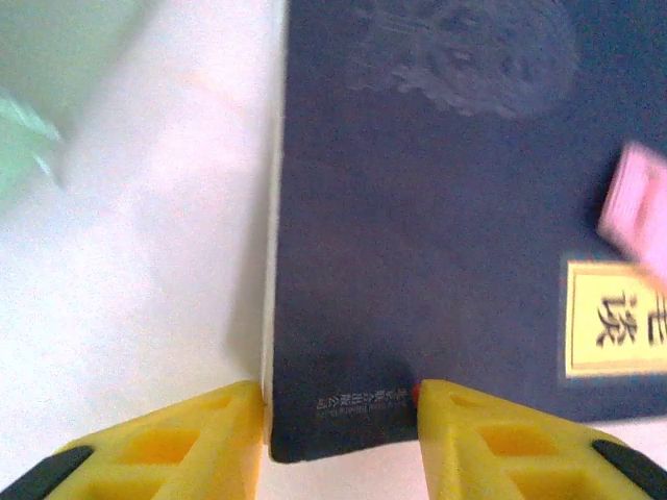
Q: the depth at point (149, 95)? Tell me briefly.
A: Close to 0.084 metres.
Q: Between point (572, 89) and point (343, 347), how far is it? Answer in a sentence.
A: My estimate is 0.092 metres.
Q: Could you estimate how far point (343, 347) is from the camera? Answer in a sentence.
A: Its depth is about 0.093 metres.
